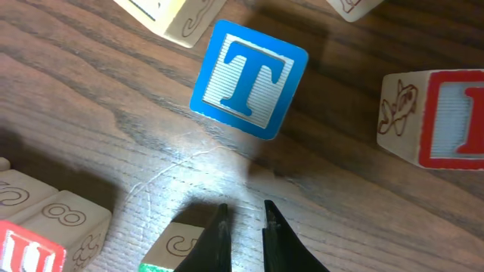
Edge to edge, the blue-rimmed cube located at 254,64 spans 3.0cm.
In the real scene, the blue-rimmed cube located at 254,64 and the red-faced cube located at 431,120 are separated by 5.5cm, point to point.
